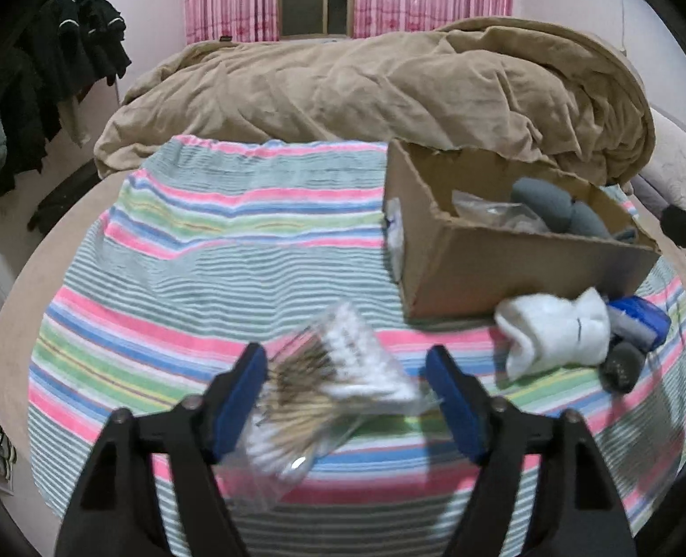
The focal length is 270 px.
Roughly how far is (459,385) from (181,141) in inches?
14.44

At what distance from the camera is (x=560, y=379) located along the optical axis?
0.114 m

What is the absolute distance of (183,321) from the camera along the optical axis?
0.152 m

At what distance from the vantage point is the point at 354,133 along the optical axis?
347 mm

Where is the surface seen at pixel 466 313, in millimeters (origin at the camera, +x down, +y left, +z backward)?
(20, -72, -146)

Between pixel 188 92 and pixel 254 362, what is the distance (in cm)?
49.2

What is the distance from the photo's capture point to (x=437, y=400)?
0.094m

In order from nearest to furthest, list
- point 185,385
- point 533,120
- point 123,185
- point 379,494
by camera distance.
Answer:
point 379,494, point 185,385, point 123,185, point 533,120

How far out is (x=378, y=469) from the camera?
94 mm

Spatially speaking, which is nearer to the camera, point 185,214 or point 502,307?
point 502,307

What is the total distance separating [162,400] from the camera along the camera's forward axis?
117 millimetres

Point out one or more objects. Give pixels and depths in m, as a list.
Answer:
- swab bag (342, 384): 0.099 m
- box (516, 255): 0.110 m
- striped cloth (240, 242): 0.204 m

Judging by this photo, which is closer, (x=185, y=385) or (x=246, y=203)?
(x=185, y=385)

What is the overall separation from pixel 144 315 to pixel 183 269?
0.163 ft

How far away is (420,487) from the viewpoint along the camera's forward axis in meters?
0.088

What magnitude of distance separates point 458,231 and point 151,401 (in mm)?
179

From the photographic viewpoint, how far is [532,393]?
112mm

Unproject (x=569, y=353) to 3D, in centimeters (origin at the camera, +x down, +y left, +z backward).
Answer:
(4.3, -13.1, -11.2)
